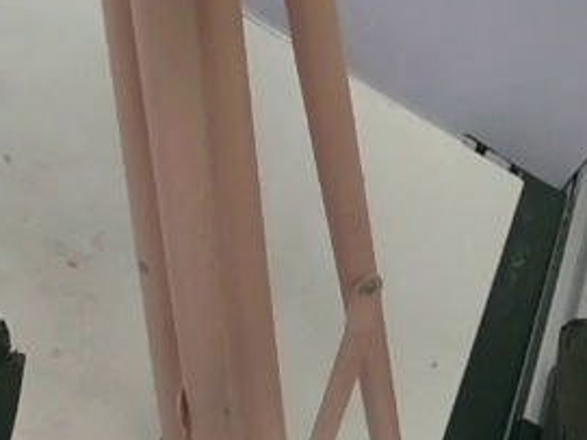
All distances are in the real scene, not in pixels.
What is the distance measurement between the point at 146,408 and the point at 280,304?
10.4 centimetres

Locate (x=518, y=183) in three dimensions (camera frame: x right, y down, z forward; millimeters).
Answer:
(160, -26, 665)

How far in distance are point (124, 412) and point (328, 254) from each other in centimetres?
16.6

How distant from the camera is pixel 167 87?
0.719ft

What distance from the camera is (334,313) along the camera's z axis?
0.532 meters

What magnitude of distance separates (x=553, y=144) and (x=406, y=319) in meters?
0.241

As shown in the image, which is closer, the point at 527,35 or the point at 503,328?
the point at 503,328

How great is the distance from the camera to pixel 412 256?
583 millimetres

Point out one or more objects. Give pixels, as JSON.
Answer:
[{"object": "stand", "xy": [206, 131]}]

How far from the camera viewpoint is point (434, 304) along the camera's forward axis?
1.855 feet

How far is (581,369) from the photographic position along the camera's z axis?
0.133 meters

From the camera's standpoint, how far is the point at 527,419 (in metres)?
0.535

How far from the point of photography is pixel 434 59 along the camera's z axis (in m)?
0.702

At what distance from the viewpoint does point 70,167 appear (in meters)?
0.529

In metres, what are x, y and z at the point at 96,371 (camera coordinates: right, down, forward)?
(-0.095, 0.074, 0.456)

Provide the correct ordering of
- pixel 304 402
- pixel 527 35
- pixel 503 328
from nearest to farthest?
1. pixel 304 402
2. pixel 503 328
3. pixel 527 35

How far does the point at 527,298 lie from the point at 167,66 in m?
0.434

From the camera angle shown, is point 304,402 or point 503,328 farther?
point 503,328
